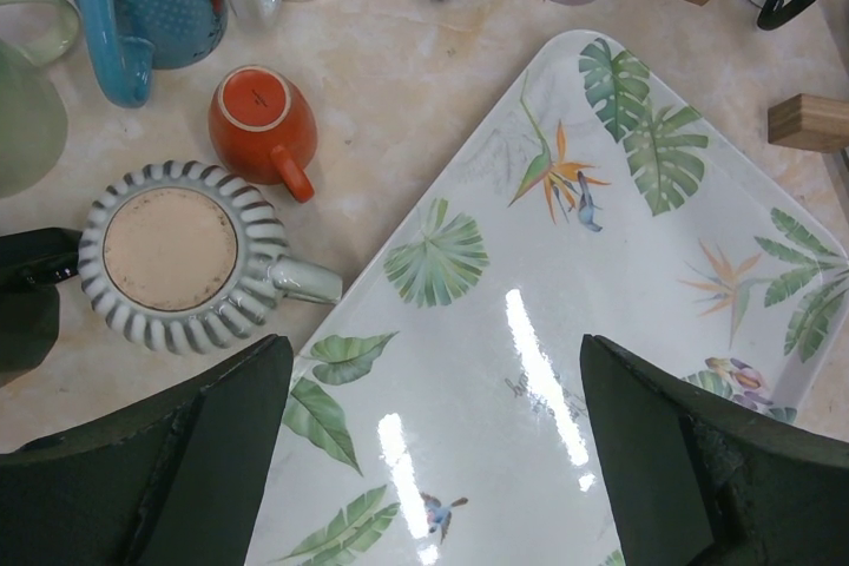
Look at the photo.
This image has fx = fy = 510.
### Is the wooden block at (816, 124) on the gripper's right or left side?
Right

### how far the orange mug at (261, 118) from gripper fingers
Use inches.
7.5 inches

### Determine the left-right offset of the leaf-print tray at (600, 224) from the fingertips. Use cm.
11.9 centimeters to the right

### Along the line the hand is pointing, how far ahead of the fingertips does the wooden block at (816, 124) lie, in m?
0.259 meters

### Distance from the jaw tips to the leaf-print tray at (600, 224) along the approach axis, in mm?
185 millimeters

